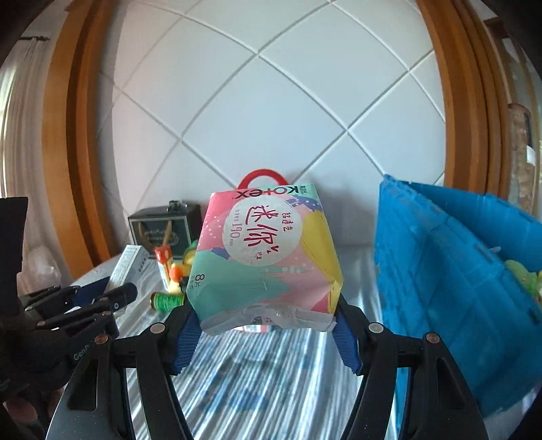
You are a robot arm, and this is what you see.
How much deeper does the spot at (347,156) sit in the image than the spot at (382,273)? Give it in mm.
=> About 269 millimeters.
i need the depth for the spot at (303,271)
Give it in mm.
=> About 86 millimeters.
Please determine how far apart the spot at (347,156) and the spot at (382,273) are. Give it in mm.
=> About 439 millimeters.
